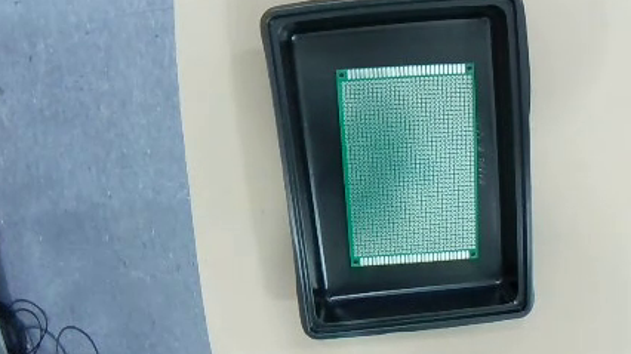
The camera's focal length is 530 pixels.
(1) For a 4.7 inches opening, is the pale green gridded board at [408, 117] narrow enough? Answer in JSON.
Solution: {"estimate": true}
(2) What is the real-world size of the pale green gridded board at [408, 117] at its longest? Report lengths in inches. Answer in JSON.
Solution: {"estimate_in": 4.7}
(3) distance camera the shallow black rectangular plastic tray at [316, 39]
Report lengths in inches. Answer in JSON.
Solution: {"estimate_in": 11.4}
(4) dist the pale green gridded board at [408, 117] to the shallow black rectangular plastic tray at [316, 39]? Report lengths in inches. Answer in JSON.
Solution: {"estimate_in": 2.7}
